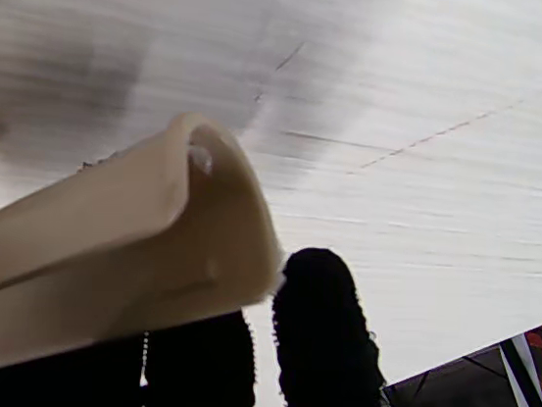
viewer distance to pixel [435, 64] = 0.143 meters
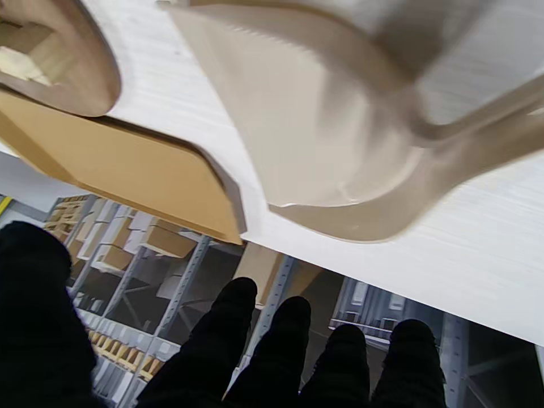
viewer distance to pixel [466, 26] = 0.149 meters
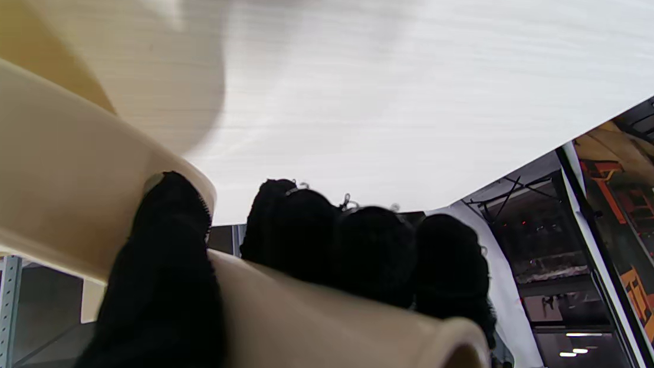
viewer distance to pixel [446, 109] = 0.247 meters
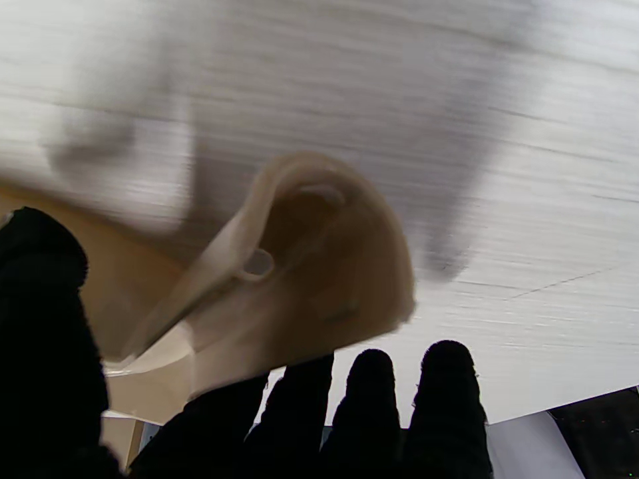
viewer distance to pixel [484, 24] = 0.081 meters
